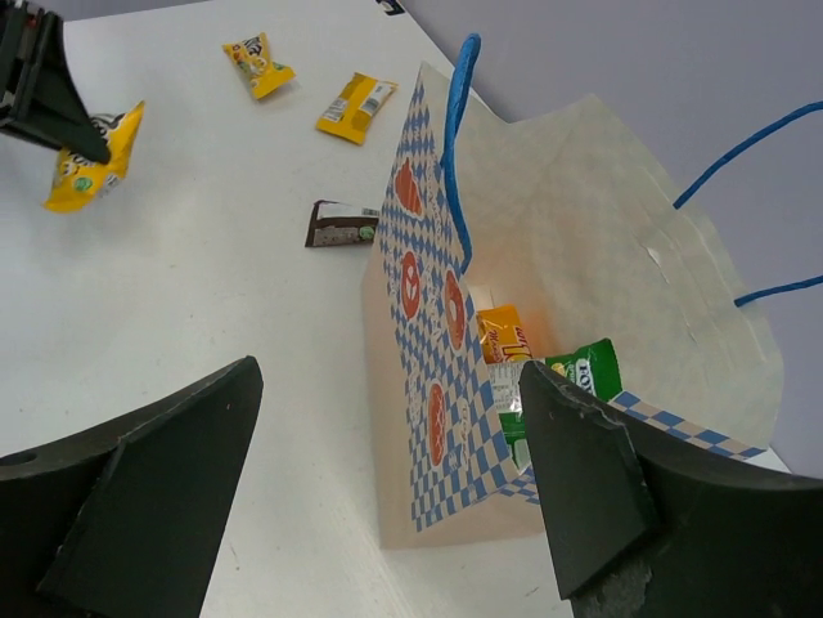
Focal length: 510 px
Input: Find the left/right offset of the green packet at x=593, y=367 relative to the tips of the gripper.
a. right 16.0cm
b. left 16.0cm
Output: a
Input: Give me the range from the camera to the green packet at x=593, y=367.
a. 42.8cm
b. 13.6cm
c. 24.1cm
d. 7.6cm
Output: a
